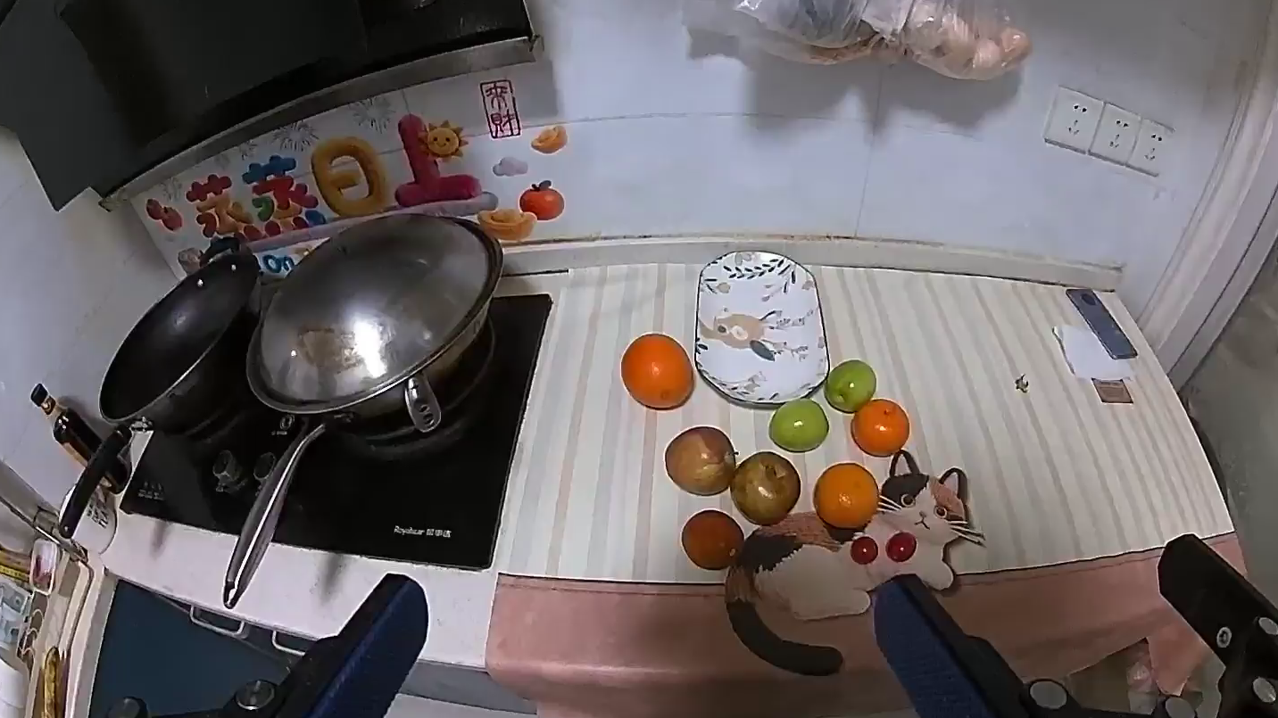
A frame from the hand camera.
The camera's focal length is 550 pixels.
the brown fruit near (701,458) width (cm) = 6.7
the white floral plate width estimate (cm) = 15.8
line length the phone near (1082,297) to the white floral plate near (760,346) (cm) = 60.4
